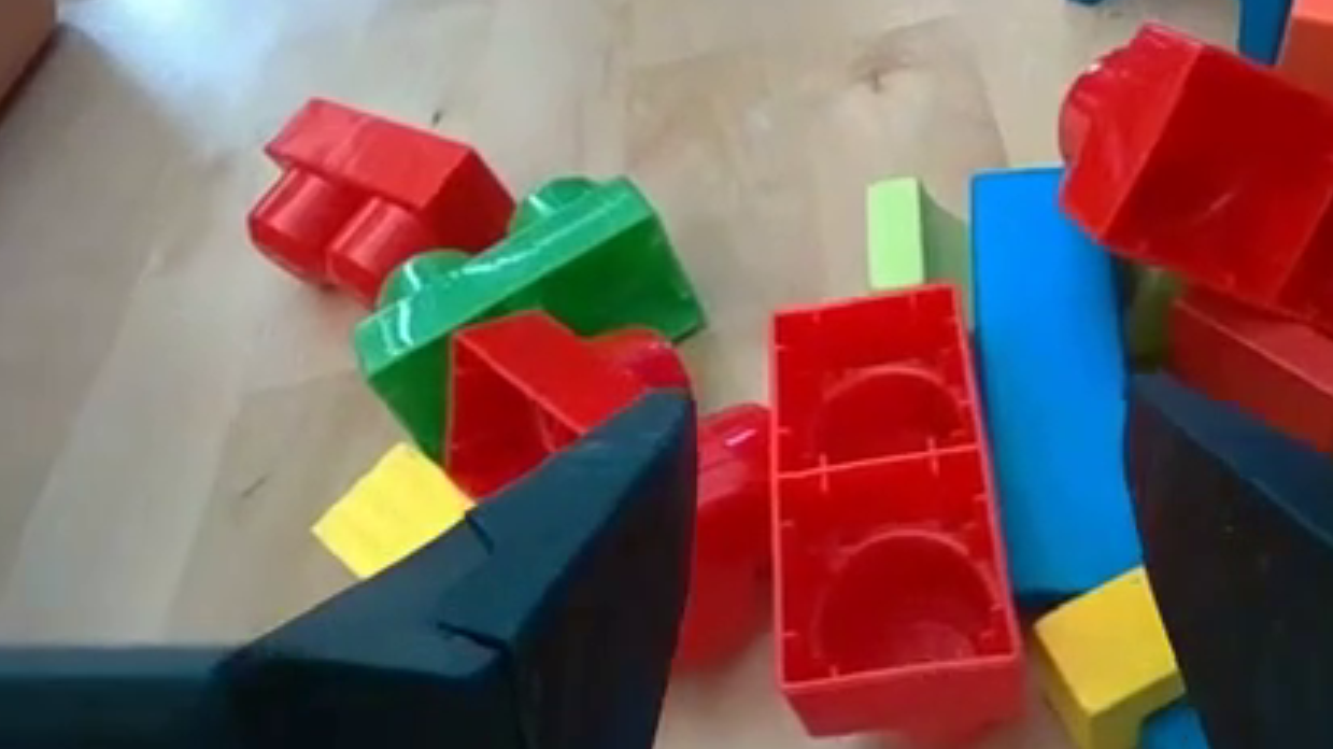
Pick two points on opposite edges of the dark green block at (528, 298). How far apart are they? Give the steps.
Real size ≈ 6.2 cm
Opposite edges: (363, 374), (666, 237)
Size in the image = sqrt((666 - 363)^2 + (374 - 237)^2) = 333 px
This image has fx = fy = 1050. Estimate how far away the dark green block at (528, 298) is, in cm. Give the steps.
Depth = focal length * real size / size in the image = 1050 * 6.2 / 333 = 19.5 cm
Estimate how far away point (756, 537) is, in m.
0.161
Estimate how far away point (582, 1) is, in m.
0.330
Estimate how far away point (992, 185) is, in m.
0.188
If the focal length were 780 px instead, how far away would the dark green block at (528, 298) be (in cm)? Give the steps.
Depth = focal length * real size / size in the image = 780 * 6.2 / 333 = 14.5 cm
